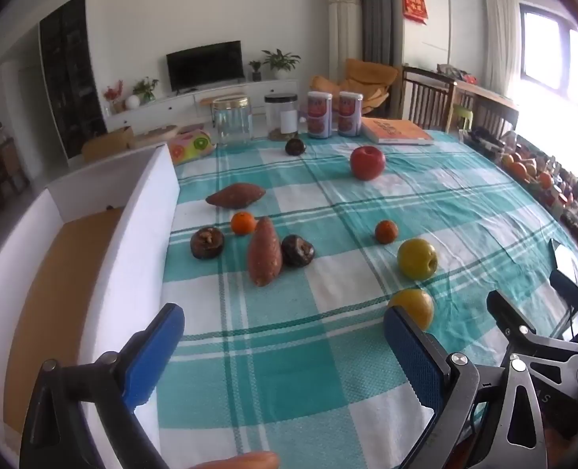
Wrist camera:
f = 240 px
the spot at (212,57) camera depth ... 213.6 cm.
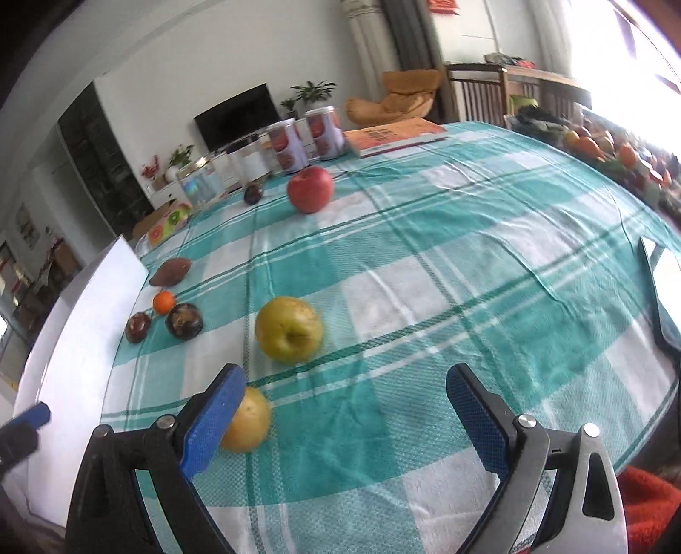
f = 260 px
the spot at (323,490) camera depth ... 12.4 cm.
